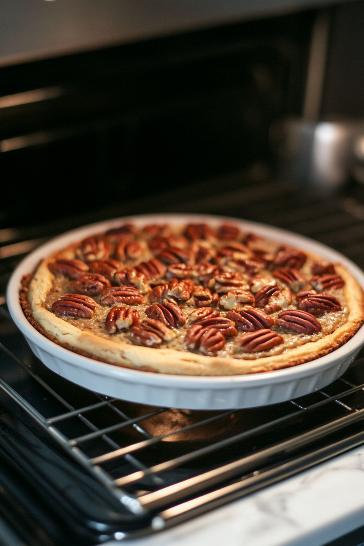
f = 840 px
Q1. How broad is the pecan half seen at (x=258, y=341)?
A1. 0.6 inches.

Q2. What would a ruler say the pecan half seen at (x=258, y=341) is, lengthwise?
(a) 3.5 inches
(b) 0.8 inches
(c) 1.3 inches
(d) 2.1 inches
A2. c

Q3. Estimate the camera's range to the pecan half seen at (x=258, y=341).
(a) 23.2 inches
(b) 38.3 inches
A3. a

